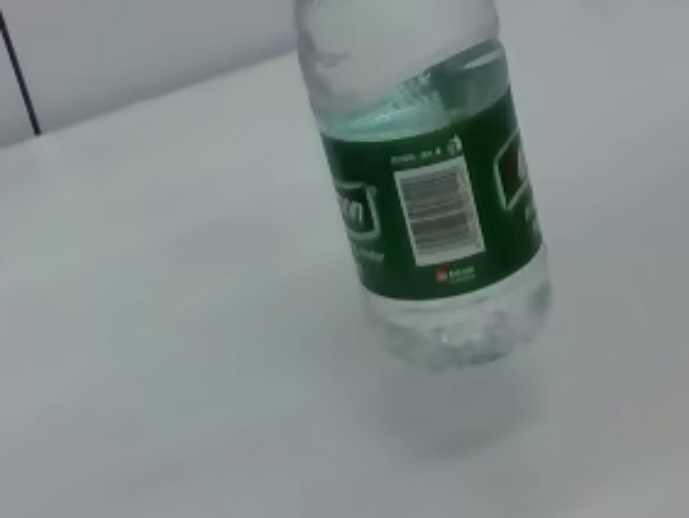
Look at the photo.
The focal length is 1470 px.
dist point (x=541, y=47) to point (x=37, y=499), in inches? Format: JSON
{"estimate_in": 18}
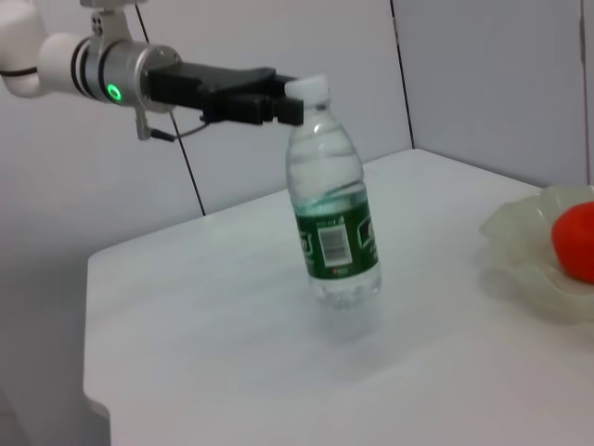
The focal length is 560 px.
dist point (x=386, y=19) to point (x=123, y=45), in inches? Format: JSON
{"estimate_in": 24}
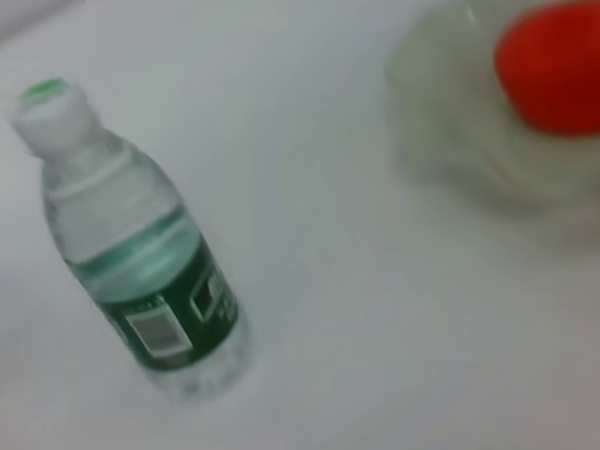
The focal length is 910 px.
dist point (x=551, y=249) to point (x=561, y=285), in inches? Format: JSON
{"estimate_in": 1}
